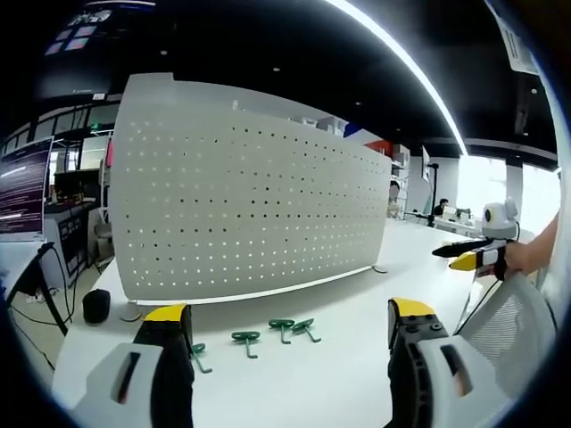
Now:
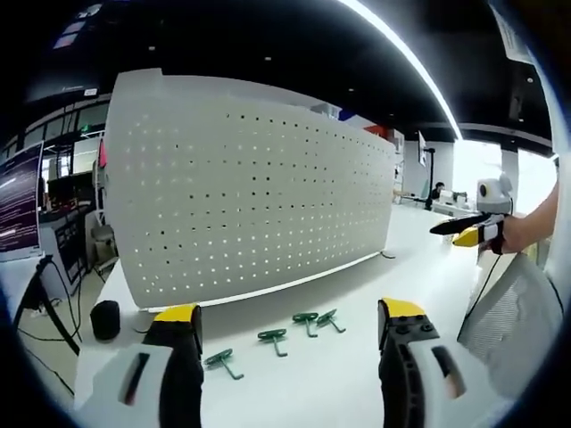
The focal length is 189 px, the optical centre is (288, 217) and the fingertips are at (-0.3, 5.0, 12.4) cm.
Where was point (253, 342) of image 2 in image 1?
[227, 342]
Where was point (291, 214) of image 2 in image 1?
[282, 223]
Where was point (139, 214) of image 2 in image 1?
[136, 213]
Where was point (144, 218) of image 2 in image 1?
[139, 216]
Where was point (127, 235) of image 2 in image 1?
[123, 231]
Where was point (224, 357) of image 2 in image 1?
[196, 351]
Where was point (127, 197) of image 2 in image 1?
[124, 196]
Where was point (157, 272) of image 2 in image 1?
[147, 267]
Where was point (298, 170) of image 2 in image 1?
[295, 182]
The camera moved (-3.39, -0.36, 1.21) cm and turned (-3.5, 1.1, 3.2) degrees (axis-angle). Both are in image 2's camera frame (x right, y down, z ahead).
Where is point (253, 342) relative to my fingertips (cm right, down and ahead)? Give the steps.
Match in image 1: (227, 342)
Lens distortion: too large to triangulate
Depth by eye ~ 23.6 cm
Right of the camera ~ -5.2 cm
Down from the camera ~ 18.9 cm
Offset = (right, down, depth) - fingertips = (-5.2, 18.9, 23.6) - (-0.3, 5.0, 12.4) = (-4.9, 13.9, 11.2) cm
Between the fingers? no
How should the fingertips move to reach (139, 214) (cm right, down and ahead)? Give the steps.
Match in image 1: (136, 213)
Lens distortion: too large to triangulate
Depth by eye ~ 21.9 cm
Right of the camera ~ -22.3 cm
Down from the camera ~ -0.5 cm
Offset = (right, down, depth) - fingertips = (-22.3, -0.5, 21.9) - (-0.3, 5.0, 12.4) = (-22.0, -5.5, 9.5) cm
Between the fingers? no
